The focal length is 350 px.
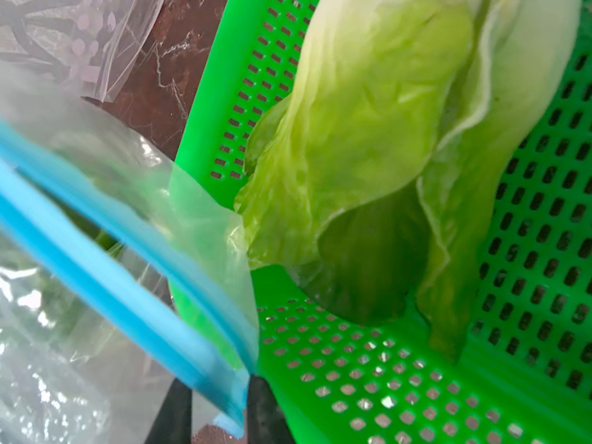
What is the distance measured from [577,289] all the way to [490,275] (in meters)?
0.028

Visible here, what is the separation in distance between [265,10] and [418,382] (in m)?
0.179

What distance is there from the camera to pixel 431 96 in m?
0.103

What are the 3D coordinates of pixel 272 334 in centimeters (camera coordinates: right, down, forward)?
(-1.2, 4.6, 16.3)

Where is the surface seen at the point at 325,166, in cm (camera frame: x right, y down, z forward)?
(0.8, -1.7, 11.5)

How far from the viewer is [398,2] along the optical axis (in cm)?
12.4

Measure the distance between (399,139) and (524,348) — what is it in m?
0.122

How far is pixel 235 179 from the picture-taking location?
0.198 meters

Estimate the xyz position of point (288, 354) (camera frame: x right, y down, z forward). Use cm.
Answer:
(-0.5, 5.1, 15.4)

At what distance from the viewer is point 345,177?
11.1cm

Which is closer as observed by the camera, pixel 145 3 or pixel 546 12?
pixel 546 12

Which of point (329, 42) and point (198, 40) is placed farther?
point (198, 40)

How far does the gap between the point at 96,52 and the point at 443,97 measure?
0.532m

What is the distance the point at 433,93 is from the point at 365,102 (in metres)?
0.018

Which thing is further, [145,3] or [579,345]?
[145,3]

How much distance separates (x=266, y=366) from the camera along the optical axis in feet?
0.468

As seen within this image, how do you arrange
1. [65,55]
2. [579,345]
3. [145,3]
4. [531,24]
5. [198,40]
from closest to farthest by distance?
[531,24]
[579,345]
[198,40]
[145,3]
[65,55]

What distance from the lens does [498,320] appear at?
185mm

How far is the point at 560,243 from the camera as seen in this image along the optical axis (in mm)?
182

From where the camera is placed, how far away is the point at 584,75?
180 mm

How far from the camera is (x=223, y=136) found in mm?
186

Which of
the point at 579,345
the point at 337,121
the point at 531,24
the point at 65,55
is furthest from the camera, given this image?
the point at 65,55

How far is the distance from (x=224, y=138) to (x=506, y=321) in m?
0.153
